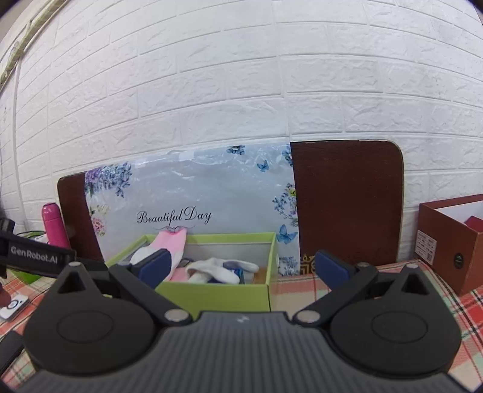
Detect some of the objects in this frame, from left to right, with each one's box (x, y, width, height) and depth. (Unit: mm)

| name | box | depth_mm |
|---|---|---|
| pink bottle | [42, 203, 28, 45] | 456 |
| dark brown wooden board | [58, 140, 345, 133] | 364 |
| floral plastic sheet | [85, 139, 215, 136] | 394 |
| green box | [106, 232, 172, 86] | 403 |
| pink sock | [148, 228, 39, 53] | 412 |
| white sock | [186, 258, 73, 26] | 299 |

